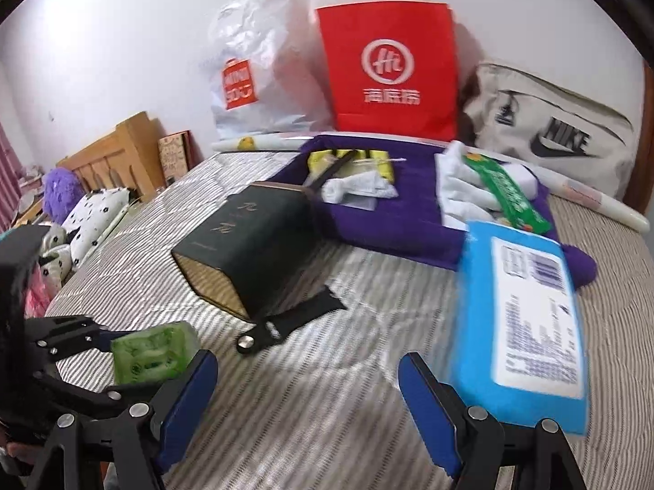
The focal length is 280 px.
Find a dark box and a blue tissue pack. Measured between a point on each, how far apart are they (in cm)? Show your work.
Dark box: pixel (252, 249), depth ≈ 20.3 cm
Blue tissue pack: pixel (523, 317), depth ≈ 12.3 cm
Difference in the image plane ≈ 17.0 cm
Depth difference = 20.3 - 12.3 = 8.0 cm
Distance = √(difference in the image plane² + depth difference²) = √(17.0² + 8.0²) = 18.8 cm
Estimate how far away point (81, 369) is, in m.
0.219
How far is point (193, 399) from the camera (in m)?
0.088
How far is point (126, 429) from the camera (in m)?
0.060
